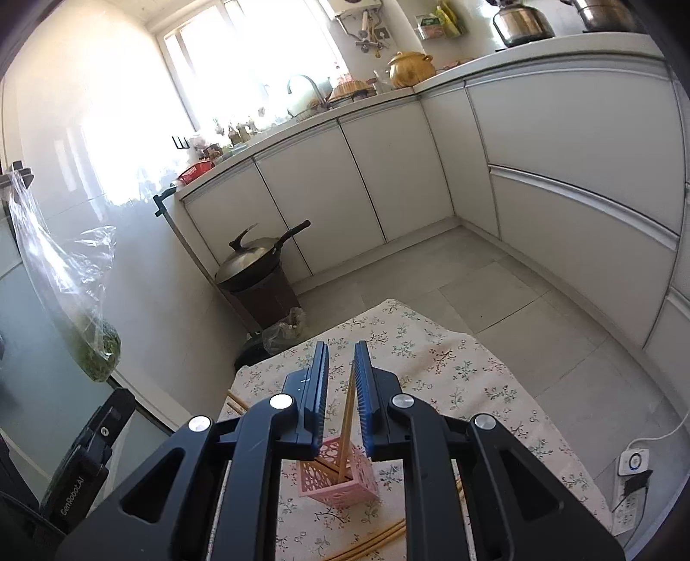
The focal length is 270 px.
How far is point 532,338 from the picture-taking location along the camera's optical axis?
63.8cm

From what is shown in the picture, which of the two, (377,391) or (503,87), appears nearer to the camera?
(377,391)

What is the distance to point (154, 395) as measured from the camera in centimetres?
43.4

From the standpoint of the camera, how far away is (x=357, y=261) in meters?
1.346

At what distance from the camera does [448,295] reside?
37.80 inches

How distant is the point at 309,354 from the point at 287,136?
90.9 cm

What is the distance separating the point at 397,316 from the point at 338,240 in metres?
0.760

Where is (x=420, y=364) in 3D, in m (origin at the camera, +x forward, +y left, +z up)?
(0.451, -0.143, -0.141)

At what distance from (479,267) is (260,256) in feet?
2.895

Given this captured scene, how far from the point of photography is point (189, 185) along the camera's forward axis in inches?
39.86

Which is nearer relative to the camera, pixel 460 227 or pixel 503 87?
pixel 503 87

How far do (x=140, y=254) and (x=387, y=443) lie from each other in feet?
3.000

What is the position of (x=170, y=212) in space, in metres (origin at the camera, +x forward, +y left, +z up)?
(0.936, 0.729, 0.313)

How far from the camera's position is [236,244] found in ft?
3.312

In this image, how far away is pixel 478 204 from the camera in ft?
3.266

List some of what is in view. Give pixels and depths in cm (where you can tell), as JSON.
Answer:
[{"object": "holder", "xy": [340, 483]}, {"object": "single chopstick", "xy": [347, 424], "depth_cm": 27.2}]

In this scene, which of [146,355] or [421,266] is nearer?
[146,355]

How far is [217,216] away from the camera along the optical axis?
3.642 ft
